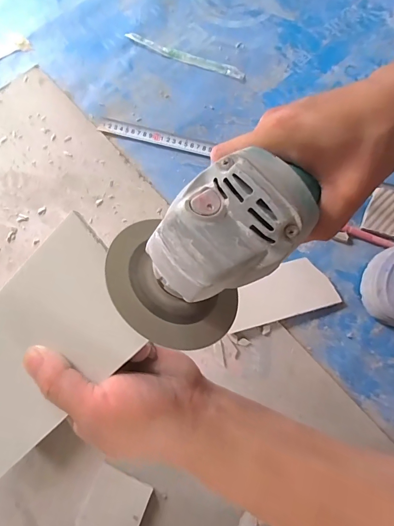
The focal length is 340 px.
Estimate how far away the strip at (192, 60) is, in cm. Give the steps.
Opposite edges: (124, 36), (245, 77)
True size ≈ 22.6 cm
Size in the image = sqrt((245 - 124)^2 + (77 - 36)^2) = 128 px
Depth = focal length * true size / size in the image = 340 * 22.6 / 128 = 60.0 cm
